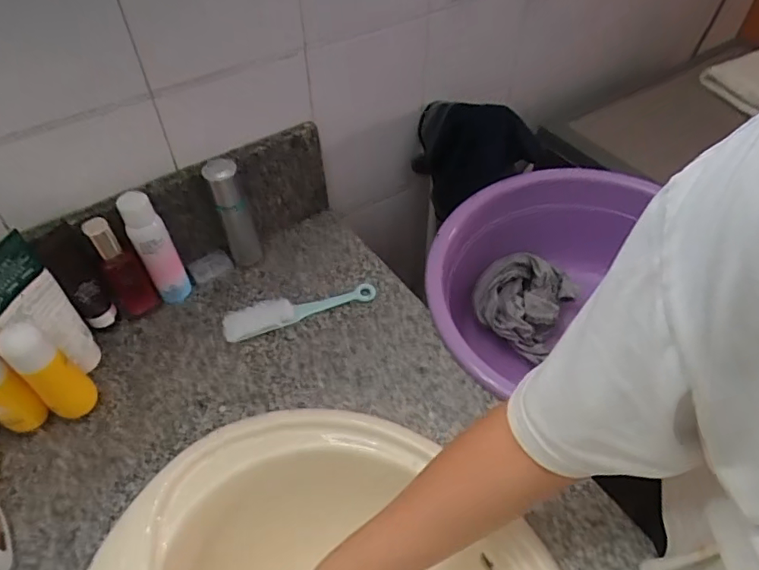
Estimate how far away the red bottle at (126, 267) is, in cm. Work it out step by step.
Edge pixels: (96, 216), (145, 314)
Real size across the line of sight ≈ 13.9 cm
Apparent size = √((145 - 96)² + (314 - 216)²) = 110 px
Focal length ≈ 530 px
Distance from the camera = focal length · real size / apparent size = 530 · 13.9 / 110 = 67.0 cm
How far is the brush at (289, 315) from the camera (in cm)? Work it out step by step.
Edge pixels: (222, 332), (372, 284)
Real size across the line of sight ≈ 21.0 cm
Apparent size = √((372 - 222)² + (332 - 284)²) = 157 px
Distance from the camera = focal length · real size / apparent size = 530 · 21.0 / 157 = 70.9 cm
